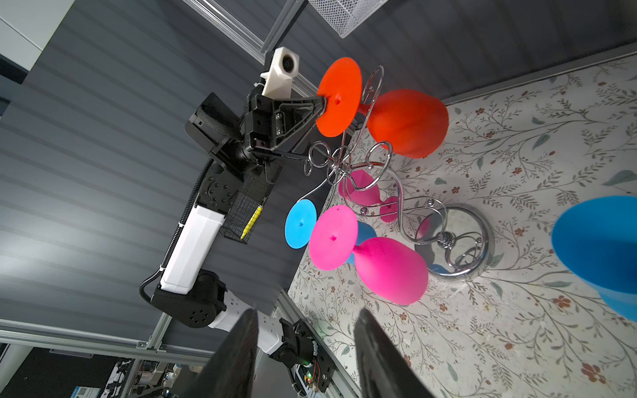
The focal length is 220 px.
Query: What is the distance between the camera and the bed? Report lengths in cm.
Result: not visible
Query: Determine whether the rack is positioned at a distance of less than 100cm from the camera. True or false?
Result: true
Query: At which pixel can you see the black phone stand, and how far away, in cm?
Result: not in the image
